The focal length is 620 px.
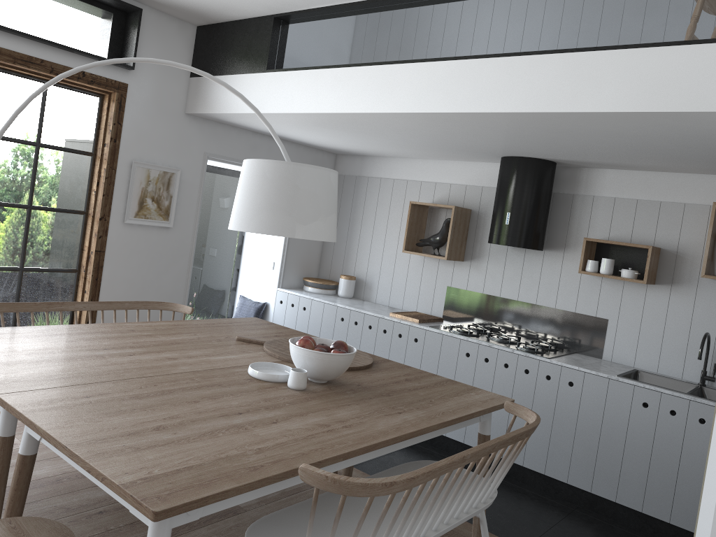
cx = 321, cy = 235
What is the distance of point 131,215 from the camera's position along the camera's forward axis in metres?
4.66

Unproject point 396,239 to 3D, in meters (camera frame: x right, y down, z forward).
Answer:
(0.69, 0.04, 5.79)

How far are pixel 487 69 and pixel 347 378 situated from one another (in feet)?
5.69

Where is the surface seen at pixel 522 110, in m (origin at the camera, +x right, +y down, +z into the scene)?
(1.00, -0.62, 3.08)

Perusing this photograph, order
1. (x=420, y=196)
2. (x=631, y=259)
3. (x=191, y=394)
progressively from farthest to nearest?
(x=420, y=196) → (x=631, y=259) → (x=191, y=394)

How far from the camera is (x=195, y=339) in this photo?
3294 millimetres

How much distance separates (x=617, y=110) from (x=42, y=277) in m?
3.77

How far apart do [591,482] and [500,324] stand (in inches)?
55.3

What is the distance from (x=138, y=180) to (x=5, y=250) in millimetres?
1036

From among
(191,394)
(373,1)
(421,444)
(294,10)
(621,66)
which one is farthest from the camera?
(421,444)

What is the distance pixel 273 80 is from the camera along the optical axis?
4276mm

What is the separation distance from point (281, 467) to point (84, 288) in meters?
3.20

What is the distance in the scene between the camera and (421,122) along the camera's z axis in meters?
3.79

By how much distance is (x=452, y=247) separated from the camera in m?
5.15

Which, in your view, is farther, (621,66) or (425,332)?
(425,332)

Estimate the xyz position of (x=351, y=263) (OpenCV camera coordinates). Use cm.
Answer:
(29, 28, 612)

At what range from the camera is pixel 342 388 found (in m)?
2.75

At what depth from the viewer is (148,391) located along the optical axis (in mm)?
2320

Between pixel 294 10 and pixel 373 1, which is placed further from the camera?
pixel 294 10

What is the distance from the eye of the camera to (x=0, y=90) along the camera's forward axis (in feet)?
13.2

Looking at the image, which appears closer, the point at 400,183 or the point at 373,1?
the point at 373,1

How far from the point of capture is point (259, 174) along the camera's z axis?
239cm

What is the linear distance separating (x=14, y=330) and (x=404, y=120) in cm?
244
